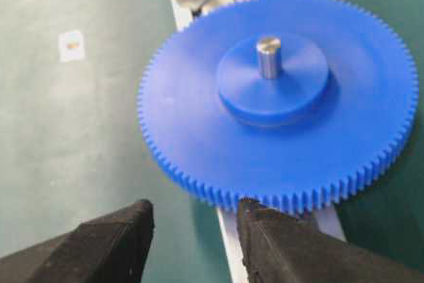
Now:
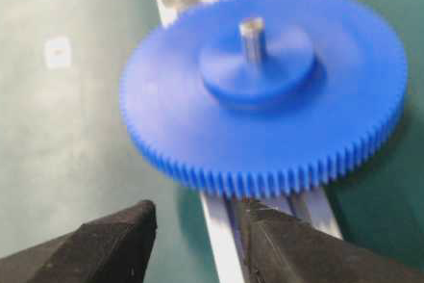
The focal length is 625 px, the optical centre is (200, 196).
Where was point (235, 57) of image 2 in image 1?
[250, 71]
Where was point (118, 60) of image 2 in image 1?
[132, 56]
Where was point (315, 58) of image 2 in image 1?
[330, 75]
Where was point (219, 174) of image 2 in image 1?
[236, 194]
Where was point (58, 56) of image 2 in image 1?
[71, 49]
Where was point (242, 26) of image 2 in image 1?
[259, 46]
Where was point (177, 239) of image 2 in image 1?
[192, 245]
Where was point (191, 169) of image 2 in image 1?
[209, 188]
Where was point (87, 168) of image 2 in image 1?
[103, 170]
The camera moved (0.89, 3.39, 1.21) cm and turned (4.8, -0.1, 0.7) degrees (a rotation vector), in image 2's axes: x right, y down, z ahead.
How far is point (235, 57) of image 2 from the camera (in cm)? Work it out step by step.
In image 1: (250, 71)
Lens distortion: small
Without the rotation = (250, 71) rotated by (-4.8, 0.1, -0.7) degrees = (249, 124)
Shift in y = 124 - 57 = 67 px
Pixels from centre = 124 - 196 = -72 px
Depth = (focal length * move down - pixels from centre * move ahead) / shift = (625 * 3.39 - (-72) * 1.21) / 67 = (2118.75 - (-87.12)) / 67 = 2205.87 / 67 = 32.9 cm
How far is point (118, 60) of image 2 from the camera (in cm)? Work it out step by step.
In image 1: (132, 56)
Lens distortion: small
Without the rotation = (132, 56) rotated by (-4.8, 0.1, -0.7) degrees = (133, 111)
Shift in y = 111 - 60 = 51 px
Pixels from centre = 111 - 196 = -85 px
Depth = (focal length * move down - pixels from centre * move ahead) / shift = (625 * 3.39 - (-85) * 1.21) / 51 = (2118.75 - (-102.85)) / 51 = 2221.6 / 51 = 43.6 cm
